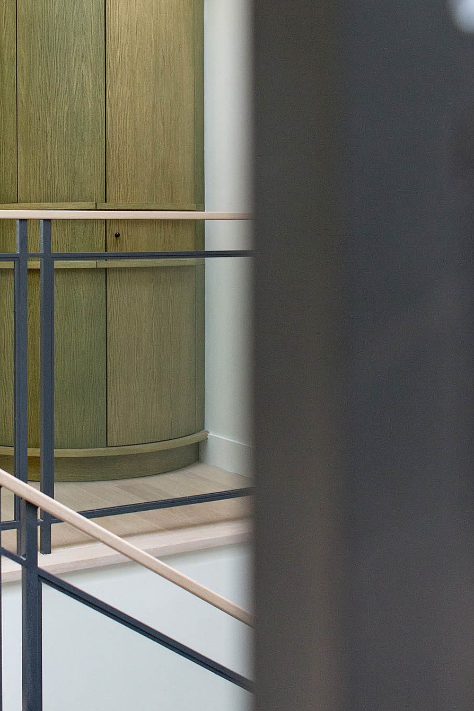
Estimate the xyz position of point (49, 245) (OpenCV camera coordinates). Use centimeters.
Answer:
(-44, -25, 234)

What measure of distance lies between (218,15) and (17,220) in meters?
1.23

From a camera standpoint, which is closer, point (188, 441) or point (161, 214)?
point (161, 214)

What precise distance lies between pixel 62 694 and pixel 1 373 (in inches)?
35.1

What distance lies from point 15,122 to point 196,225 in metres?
0.66

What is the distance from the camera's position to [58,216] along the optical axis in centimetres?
233

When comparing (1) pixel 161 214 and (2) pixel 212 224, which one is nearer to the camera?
(1) pixel 161 214

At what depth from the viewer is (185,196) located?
10.3ft

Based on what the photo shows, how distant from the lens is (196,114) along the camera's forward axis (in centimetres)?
317

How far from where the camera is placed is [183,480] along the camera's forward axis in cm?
315

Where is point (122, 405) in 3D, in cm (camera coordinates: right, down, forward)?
(-34, 14, 304)

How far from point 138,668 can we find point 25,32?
177cm

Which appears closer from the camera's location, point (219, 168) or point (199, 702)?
point (199, 702)

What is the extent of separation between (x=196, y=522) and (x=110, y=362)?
515 mm

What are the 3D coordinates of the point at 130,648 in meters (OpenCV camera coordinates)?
(-0.27, 0.73, 2.70)

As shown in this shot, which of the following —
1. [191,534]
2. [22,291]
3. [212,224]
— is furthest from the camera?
[212,224]

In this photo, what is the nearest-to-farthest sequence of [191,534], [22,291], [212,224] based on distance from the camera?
[22,291] < [191,534] < [212,224]

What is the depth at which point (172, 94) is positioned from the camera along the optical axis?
120 inches

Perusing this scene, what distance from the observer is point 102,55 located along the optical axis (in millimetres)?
2913

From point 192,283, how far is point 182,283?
0.05 metres

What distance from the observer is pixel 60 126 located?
2.91m

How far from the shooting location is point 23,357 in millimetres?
2346

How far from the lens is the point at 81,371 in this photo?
297 centimetres
